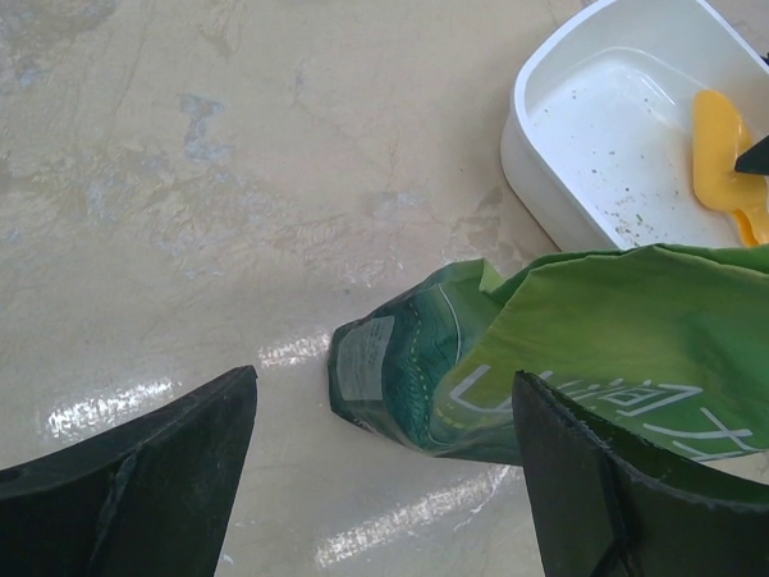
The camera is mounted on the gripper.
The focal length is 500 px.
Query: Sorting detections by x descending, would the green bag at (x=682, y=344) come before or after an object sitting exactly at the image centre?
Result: before
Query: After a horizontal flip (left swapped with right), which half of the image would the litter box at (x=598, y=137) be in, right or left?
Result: left
